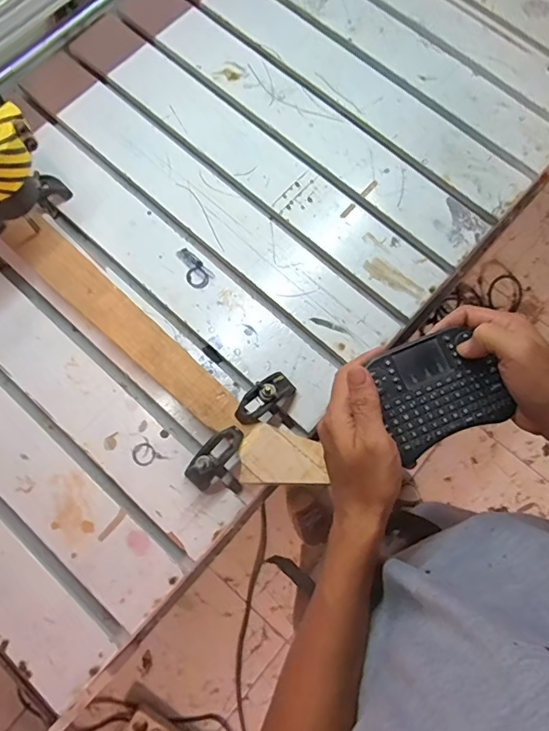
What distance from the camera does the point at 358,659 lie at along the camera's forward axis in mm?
373

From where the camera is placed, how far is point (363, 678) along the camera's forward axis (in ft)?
1.221

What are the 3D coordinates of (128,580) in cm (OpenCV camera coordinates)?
(-16.9, 25.0, 56.6)

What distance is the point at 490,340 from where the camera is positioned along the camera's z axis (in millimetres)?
397

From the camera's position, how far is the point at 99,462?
0.604 m

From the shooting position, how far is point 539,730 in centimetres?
19.6

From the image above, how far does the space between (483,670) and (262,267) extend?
53.4cm

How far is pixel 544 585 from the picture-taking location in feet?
1.050

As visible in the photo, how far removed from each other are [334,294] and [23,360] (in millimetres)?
419

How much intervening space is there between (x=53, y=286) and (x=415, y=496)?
1.069m

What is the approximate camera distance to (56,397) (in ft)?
2.043

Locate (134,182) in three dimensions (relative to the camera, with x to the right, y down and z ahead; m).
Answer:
(-0.204, -0.265, 0.707)

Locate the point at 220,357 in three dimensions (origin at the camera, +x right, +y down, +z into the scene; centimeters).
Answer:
(-7.2, -1.1, 65.0)

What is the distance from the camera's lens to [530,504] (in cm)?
134.1

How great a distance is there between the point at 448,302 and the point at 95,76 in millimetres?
1124

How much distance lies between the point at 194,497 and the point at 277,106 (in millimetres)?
583

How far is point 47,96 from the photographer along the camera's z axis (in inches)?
29.42

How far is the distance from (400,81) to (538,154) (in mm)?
238

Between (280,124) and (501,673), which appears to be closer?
(501,673)

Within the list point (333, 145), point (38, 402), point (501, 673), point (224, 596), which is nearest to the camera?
point (501, 673)

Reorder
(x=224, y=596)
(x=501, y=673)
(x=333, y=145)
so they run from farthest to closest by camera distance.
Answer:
1. (x=224, y=596)
2. (x=333, y=145)
3. (x=501, y=673)

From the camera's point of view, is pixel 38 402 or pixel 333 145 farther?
pixel 333 145

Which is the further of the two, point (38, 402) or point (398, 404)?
point (38, 402)
